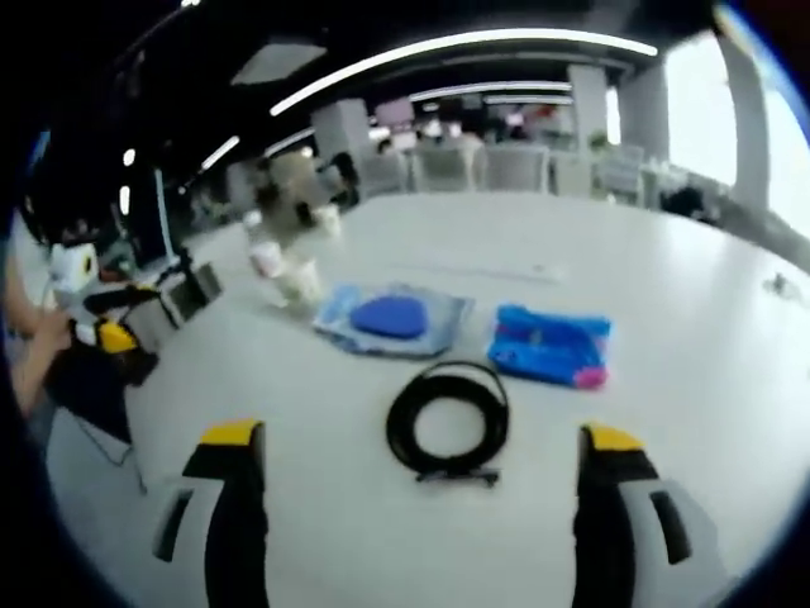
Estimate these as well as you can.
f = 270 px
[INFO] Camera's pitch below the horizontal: 33 degrees
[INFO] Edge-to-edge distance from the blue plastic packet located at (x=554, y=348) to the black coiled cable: 0.5in
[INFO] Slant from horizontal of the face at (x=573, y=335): 46 degrees
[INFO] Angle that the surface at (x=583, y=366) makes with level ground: 10 degrees
